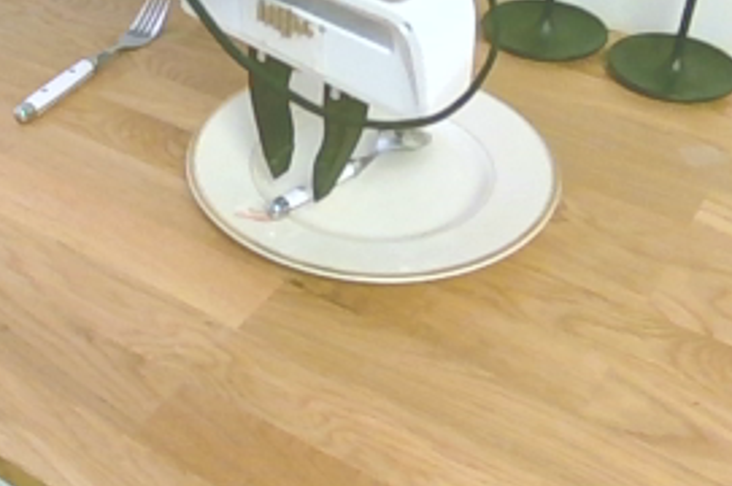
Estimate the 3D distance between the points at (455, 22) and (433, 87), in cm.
3.4
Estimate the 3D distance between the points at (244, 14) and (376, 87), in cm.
10.0
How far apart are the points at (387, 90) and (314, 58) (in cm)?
5.2
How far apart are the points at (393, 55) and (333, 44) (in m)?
0.041
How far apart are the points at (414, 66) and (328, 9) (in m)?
0.064
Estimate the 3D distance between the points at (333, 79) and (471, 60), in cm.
7.9
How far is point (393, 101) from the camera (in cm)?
56.9
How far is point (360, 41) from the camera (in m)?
0.565
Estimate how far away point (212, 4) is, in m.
0.638
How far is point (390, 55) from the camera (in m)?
0.555
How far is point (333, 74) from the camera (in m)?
0.592
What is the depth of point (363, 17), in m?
0.559
